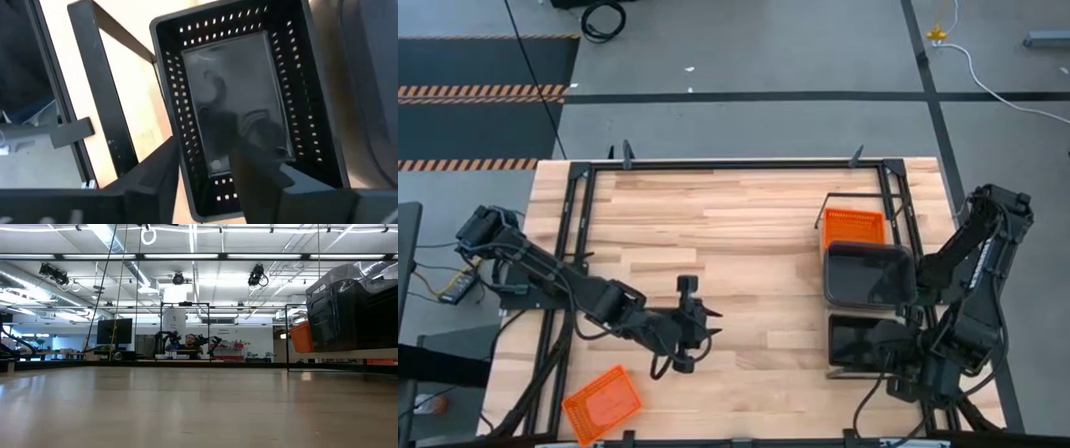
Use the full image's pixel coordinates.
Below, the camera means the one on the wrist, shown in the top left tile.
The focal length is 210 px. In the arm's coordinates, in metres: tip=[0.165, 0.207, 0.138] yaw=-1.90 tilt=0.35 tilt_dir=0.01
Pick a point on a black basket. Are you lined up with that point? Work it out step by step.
Black basket: pixel (241, 100)
Where the gripper would land: (210, 122)
Gap right in the picture ~ 0.031 m
Gap up in the picture ~ 0.022 m
Picture right, in the arm's axes = (cos(yaw), sin(yaw)) = (cos(-1.90), sin(-1.90)) = (-0.323, -0.946)
Picture up, in the arm's axes = (-sin(yaw), cos(yaw)) = (0.946, -0.323)
Move = gap right * picture right + gap up * picture up = 0.031 * (-0.323, -0.946) + 0.022 * (0.946, -0.323) = (0.011, -0.036) m
Target = tip + move = (0.165, 0.207) + (0.011, -0.036) = (0.176, 0.171) m
Distance to move = sqrt(0.011**2 + (-0.036)**2) = 0.038 m
Lined up (within 0.02 m)? 0.038 >= 0.02, so no
